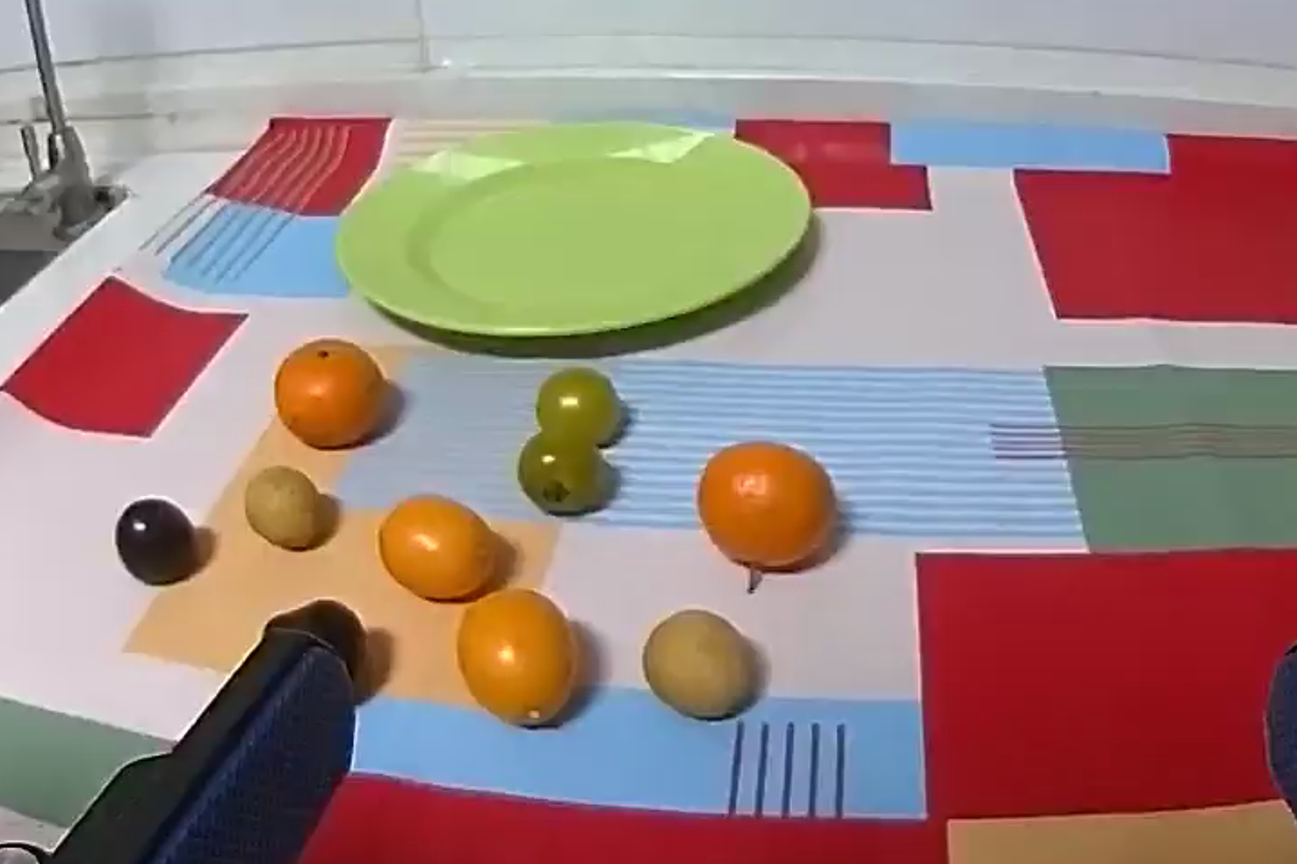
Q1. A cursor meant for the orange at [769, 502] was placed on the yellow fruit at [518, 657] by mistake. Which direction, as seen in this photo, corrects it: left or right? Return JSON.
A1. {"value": "right"}

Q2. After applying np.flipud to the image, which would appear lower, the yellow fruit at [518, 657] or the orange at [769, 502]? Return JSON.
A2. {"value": "the orange"}

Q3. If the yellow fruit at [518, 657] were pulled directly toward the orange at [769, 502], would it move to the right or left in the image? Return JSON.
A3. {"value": "right"}

